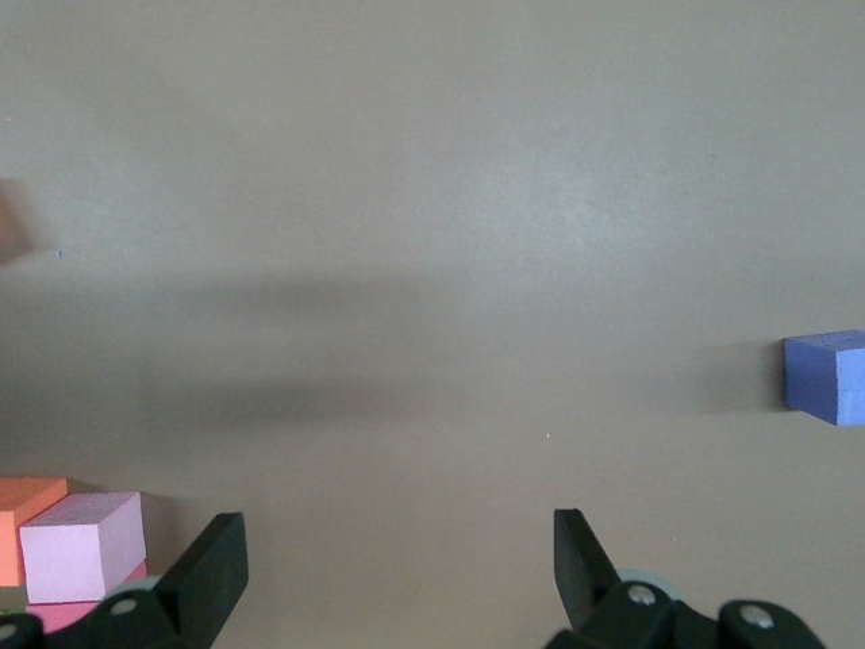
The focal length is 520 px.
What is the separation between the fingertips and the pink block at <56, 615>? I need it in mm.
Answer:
Approx. 408 mm
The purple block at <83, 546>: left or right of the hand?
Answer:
Left
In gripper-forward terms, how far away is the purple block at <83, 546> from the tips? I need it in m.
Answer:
Approx. 0.22 m
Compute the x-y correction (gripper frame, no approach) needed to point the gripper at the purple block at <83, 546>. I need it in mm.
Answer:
Left by 257 mm, then down by 135 mm
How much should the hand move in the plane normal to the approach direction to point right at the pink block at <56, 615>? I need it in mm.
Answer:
Left by 283 mm, then down by 192 mm
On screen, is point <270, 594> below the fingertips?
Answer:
Yes
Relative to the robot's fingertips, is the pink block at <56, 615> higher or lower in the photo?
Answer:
Lower
